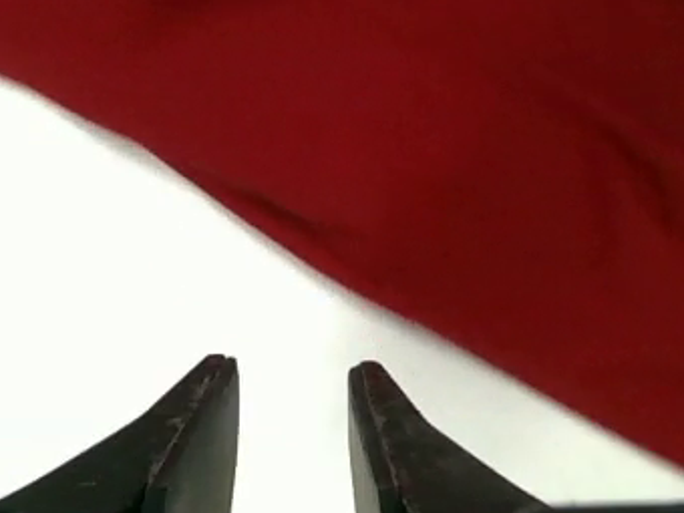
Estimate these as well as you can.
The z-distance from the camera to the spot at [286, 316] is 0.321 meters.
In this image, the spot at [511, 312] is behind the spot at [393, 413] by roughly 0.207 meters.
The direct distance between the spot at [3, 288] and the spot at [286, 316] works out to 0.118 meters.
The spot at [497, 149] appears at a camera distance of 0.328 meters.
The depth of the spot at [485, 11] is 0.336 meters.
